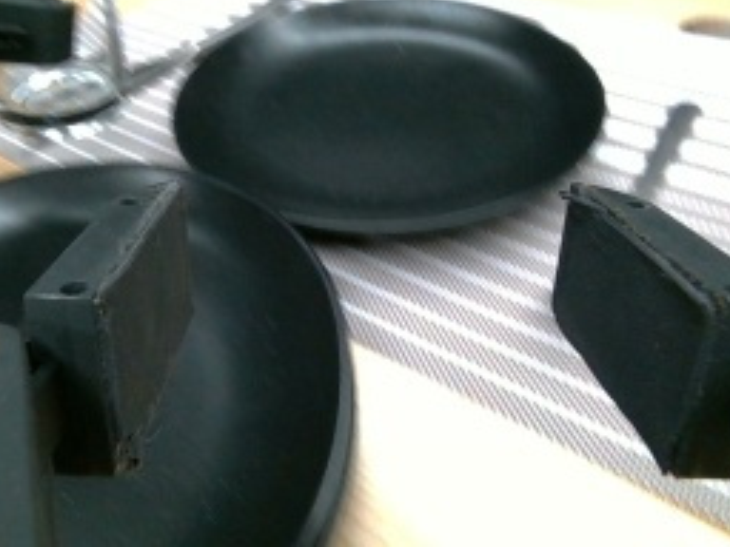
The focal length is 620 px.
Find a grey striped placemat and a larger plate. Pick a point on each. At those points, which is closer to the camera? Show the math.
Grey striped placemat: at (443, 294), depth ≈ 24.5 cm
Larger plate: at (389, 112), depth ≈ 32.7 cm
Comparison: 24.5 < 32.7
Closer to the camera: grey striped placemat
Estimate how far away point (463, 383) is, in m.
0.215
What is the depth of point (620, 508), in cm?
18.2
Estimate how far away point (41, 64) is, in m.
0.219
